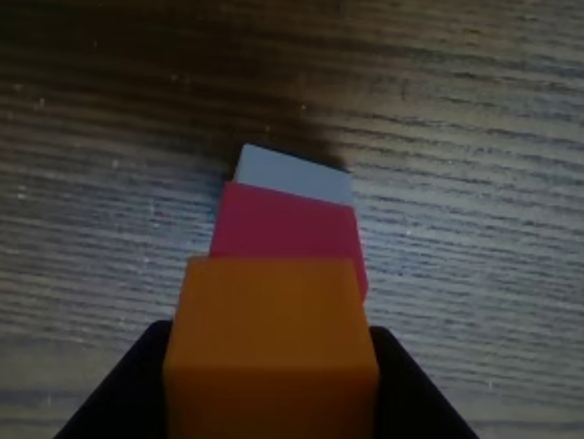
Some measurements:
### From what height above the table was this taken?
0.141 m

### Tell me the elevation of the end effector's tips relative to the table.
0.063 m

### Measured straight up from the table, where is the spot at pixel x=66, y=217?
0.000 m

